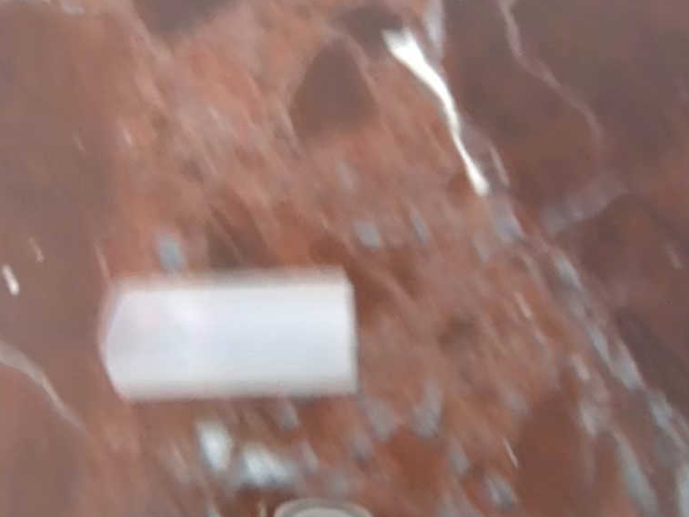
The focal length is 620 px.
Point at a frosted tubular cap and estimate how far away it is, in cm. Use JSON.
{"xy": [222, 335], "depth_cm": 9.6}
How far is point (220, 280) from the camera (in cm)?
10.3
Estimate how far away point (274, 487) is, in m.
0.100
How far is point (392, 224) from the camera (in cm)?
10.2
